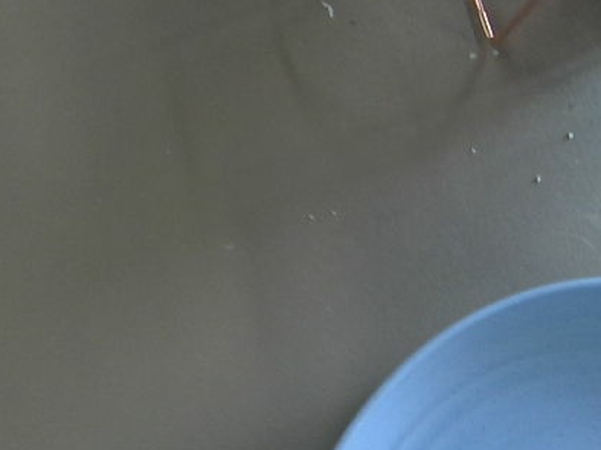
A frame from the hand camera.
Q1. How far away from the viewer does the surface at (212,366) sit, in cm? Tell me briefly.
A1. Looks like 22.8 centimetres.

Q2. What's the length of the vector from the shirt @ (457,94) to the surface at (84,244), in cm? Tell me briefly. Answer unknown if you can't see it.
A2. unknown

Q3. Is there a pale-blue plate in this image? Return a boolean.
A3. True

